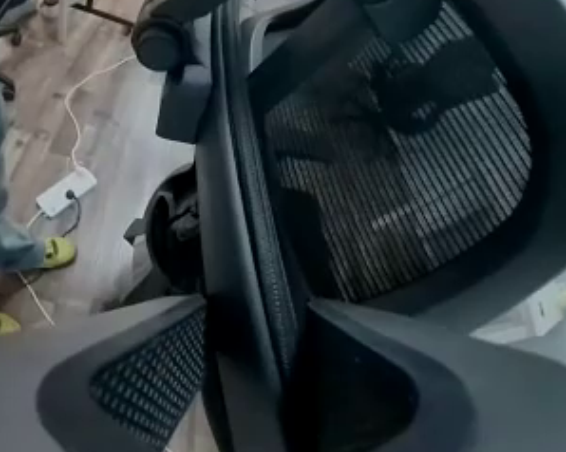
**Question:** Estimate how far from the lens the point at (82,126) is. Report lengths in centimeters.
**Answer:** Depth: 100.0cm.

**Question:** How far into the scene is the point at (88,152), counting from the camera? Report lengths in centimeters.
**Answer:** The camera is 98.7cm from the point at (88,152).

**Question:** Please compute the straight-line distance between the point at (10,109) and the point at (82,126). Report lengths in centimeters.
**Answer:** My estimate is 33.3cm.

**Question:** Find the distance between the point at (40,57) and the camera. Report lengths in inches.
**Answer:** Its depth is about 37.4in.

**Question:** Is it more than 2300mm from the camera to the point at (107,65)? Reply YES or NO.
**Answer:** NO

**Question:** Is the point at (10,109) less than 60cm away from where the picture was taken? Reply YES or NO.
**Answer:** NO

